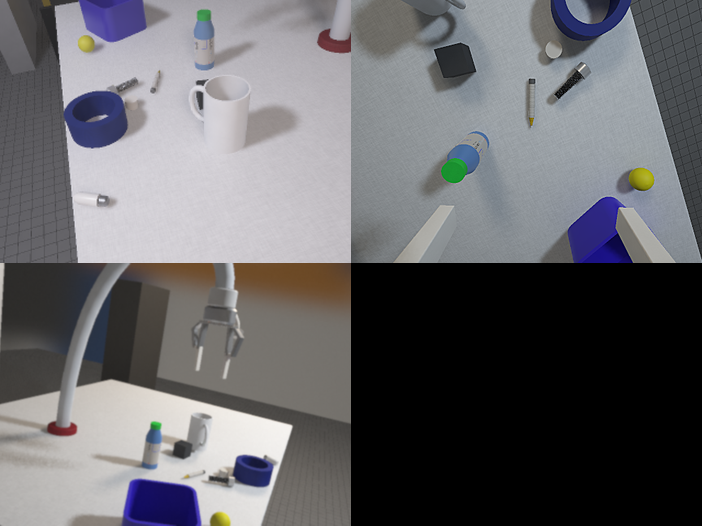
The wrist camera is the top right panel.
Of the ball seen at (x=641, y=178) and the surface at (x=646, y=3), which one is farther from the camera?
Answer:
the surface at (x=646, y=3)
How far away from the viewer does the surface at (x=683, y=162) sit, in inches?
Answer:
44.5 in
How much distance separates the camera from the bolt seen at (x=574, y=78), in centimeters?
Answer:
34.8 cm
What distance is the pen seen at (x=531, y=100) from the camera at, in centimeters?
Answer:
36.6 cm
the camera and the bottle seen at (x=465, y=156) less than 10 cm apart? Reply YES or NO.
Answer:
NO
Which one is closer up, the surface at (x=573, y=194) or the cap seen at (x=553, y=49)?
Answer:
the cap seen at (x=553, y=49)
